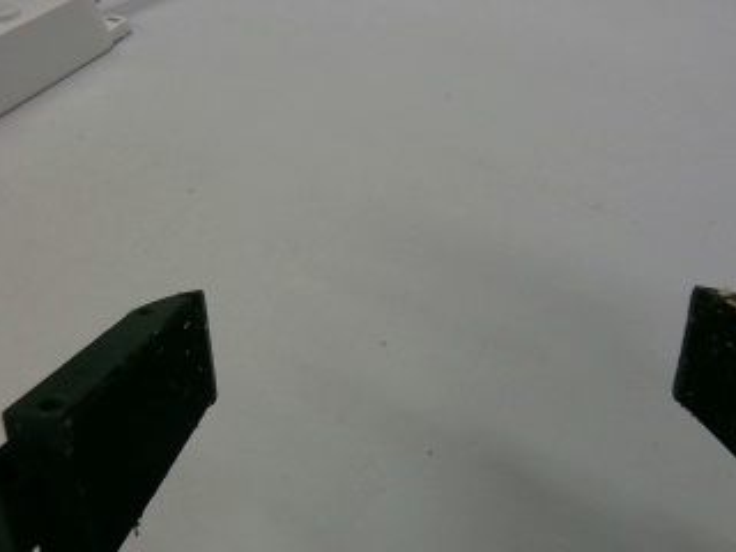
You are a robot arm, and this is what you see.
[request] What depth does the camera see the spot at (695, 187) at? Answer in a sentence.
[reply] The image puts the spot at (695, 187) at a depth of 19.2 cm.
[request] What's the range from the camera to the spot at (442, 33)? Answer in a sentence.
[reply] From the lens, the spot at (442, 33) is about 28.3 cm away.
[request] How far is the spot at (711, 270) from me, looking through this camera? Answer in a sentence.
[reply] The spot at (711, 270) has a depth from the camera of 16.5 cm.
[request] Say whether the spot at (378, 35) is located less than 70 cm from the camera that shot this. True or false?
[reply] True.
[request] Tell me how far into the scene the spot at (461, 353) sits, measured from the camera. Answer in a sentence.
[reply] The distance from the camera to the spot at (461, 353) is 15.2 cm.
